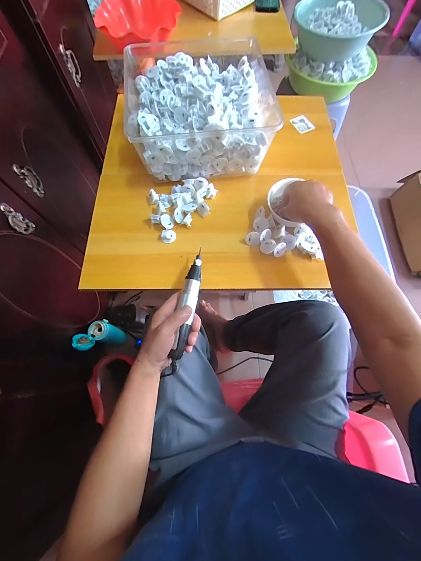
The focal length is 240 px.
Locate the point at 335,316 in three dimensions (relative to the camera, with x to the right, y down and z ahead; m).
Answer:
(0.247, 0.071, 0.470)

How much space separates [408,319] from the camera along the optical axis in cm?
30.9

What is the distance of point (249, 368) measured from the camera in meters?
0.898

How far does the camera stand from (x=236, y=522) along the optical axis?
0.255 metres

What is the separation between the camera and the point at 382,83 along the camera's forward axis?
4.253 feet

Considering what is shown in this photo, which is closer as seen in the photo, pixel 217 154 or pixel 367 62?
pixel 217 154

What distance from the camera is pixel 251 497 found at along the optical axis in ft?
0.928

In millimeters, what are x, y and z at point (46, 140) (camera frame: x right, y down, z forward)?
(-409, -348, 593)

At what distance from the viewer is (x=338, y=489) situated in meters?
0.247

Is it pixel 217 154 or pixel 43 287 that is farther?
pixel 43 287

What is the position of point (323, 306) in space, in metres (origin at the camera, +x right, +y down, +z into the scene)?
(0.233, 0.053, 0.493)

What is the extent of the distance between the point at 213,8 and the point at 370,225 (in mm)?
821

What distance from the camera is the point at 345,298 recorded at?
14.47 inches

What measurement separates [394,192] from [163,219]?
3.545ft

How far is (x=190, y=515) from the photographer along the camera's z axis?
0.928 feet

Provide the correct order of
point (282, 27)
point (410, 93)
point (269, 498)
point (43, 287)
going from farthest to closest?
point (410, 93) > point (282, 27) > point (43, 287) > point (269, 498)

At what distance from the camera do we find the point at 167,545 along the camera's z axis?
246 mm

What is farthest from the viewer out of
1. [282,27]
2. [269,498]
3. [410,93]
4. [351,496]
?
[410,93]

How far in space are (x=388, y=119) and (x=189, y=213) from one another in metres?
1.695

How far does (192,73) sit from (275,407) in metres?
0.743

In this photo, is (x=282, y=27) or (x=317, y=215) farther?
(x=282, y=27)

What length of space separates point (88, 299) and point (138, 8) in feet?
2.791

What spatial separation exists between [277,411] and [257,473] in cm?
17.5
